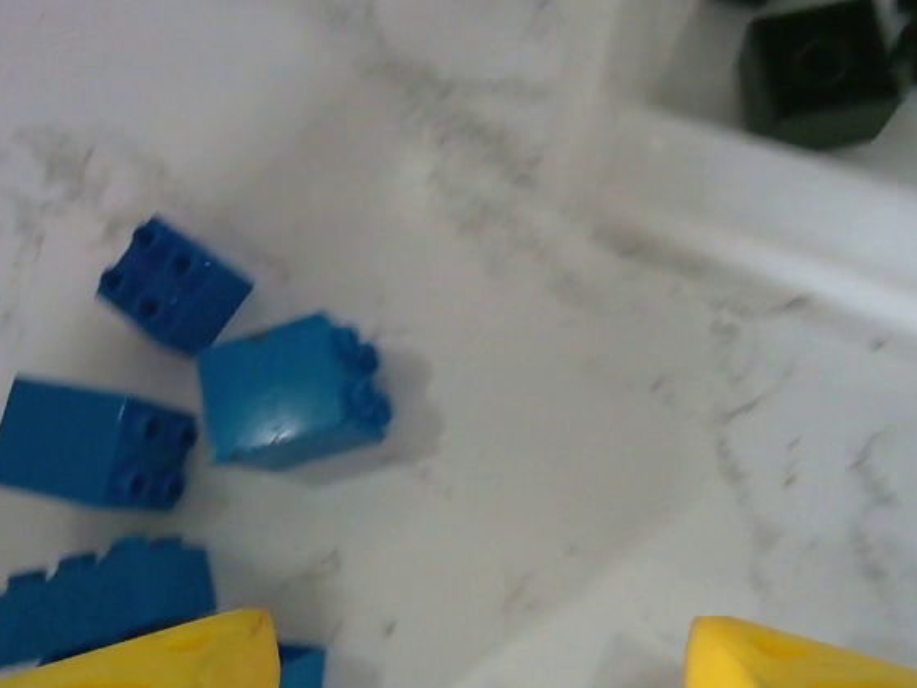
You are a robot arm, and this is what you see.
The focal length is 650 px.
1. In standard image coordinates, where y grows downward, which of the blue lego near [171, 285] or the blue brick near [102, 449] has the larger y value?
The blue brick
2. In an image editor, if I drag the blue brick near [102, 449] horizontally until it overlaps the gripper, which direction, left or right, do I drag?
Right
